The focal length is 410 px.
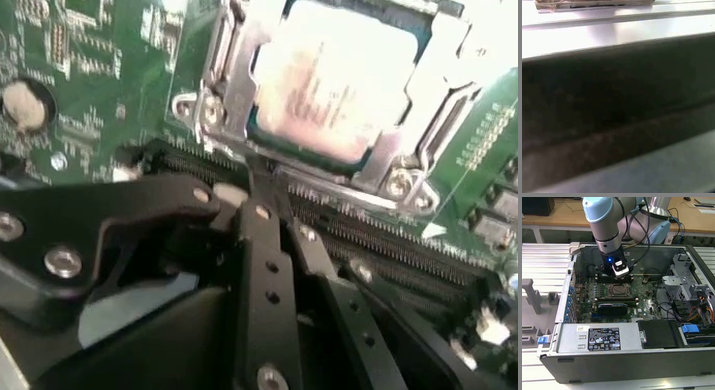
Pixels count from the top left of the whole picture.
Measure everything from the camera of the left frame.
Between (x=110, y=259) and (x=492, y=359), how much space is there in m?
0.17

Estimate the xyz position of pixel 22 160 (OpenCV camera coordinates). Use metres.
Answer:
(-0.111, -0.016, 0.185)

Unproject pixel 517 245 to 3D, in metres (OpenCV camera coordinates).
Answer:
(0.092, 0.018, 0.151)

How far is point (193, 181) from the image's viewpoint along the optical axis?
0.376 feet

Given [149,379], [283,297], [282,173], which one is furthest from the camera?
[282,173]

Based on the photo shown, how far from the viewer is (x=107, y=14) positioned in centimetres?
14.4

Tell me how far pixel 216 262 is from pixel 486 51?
9.6 centimetres

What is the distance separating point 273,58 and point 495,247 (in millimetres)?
104

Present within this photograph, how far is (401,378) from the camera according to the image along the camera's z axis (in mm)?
78

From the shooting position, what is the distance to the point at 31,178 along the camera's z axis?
190mm

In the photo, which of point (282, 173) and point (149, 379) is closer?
point (149, 379)

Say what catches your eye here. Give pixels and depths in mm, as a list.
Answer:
- grey square metal cpu cover (224,58): 136 mm
- green motherboard (99,53): 152 mm

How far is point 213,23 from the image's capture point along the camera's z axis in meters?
0.14

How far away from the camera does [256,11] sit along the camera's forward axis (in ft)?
0.41

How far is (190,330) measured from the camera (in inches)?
2.88

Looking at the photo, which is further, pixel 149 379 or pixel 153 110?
pixel 153 110

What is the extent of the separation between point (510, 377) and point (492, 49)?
139 millimetres

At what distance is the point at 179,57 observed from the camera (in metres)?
0.14
